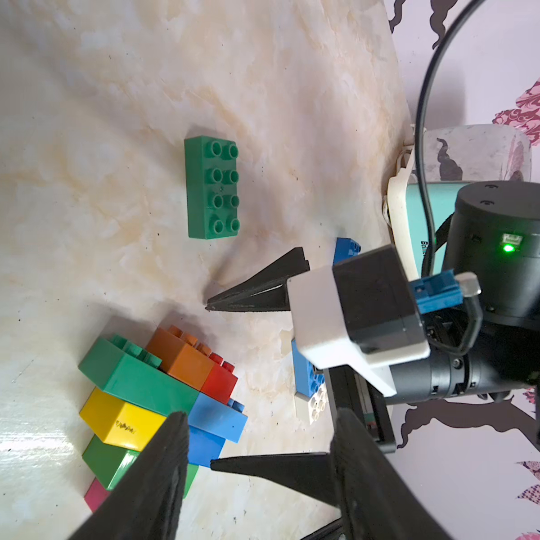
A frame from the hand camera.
Input: More than 90 mm wide: is that true of the loose green brick at pixel (211, 187)? Answer in JSON.
Output: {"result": false}
Input: How much distance separates the camera from the loose green brick at pixel (211, 187) (mm)? Answer in JSON.
Output: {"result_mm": 201}
